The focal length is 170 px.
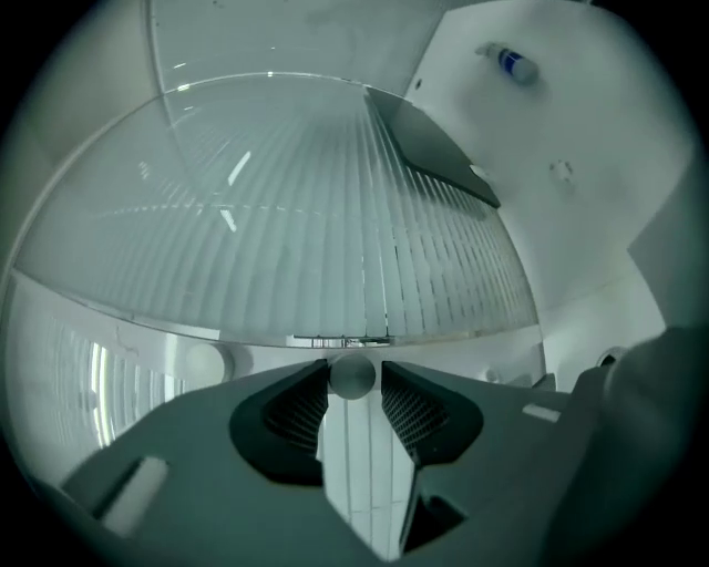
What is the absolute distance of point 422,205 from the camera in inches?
9.12

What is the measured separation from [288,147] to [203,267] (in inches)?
9.13

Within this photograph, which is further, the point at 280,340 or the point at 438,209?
the point at 438,209

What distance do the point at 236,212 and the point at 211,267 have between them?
7.1 cm

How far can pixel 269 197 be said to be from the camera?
0.175 meters

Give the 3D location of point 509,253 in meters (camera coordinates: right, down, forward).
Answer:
(0.294, -0.054, 0.250)

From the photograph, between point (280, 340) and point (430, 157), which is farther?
point (430, 157)

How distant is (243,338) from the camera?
11.4 centimetres

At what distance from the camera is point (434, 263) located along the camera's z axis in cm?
19.2

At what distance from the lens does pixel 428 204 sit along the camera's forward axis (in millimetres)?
237

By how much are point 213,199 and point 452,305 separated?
310 millimetres

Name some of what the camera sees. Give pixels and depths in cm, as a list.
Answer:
- blinds (277,223): 16.4 cm
- small round knob (355,375): 9.3 cm

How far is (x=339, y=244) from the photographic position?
0.560 ft

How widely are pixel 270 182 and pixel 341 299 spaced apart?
17.7 centimetres

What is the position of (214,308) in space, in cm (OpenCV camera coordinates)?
(-11.9, 2.3, 11.7)

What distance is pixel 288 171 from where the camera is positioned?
19.9 centimetres

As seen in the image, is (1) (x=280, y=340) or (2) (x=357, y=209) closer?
(1) (x=280, y=340)

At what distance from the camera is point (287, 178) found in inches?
7.59
